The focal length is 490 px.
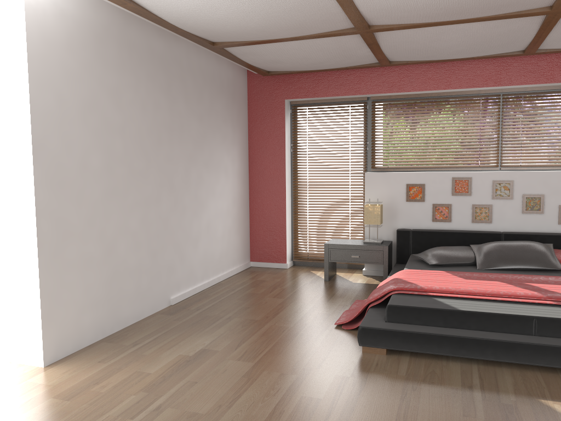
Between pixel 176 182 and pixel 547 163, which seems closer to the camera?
pixel 176 182

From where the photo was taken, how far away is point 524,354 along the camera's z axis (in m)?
2.94

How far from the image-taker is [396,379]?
2.89m

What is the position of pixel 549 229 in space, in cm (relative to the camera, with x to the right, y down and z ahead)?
(279, 20, 504)

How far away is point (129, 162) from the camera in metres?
3.90

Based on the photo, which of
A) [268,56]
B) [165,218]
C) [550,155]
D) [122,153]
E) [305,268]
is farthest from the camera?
[305,268]

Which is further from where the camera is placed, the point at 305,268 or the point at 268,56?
the point at 305,268

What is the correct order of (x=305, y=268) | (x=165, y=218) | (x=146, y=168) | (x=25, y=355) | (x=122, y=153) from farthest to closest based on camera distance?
(x=305, y=268) > (x=165, y=218) > (x=146, y=168) > (x=122, y=153) > (x=25, y=355)

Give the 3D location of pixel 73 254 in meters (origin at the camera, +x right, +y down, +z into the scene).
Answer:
(-1.42, 0.30, 3.34)

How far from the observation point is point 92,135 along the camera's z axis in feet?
11.5

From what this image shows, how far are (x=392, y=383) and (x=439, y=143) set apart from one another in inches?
140

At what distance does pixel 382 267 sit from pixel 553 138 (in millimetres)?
2304

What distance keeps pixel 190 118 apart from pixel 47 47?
5.94 feet

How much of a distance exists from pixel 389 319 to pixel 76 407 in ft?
6.62

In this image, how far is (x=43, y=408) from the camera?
2578 millimetres

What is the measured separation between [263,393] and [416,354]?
3.73ft

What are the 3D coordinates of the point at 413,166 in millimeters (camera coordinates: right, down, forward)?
(1565, -511, 5701)

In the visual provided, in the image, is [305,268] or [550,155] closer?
[550,155]

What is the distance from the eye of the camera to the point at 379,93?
559 cm

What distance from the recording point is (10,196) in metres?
3.09

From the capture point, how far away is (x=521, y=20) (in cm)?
375

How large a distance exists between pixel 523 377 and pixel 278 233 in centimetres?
364

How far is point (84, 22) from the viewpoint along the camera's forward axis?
11.1 feet
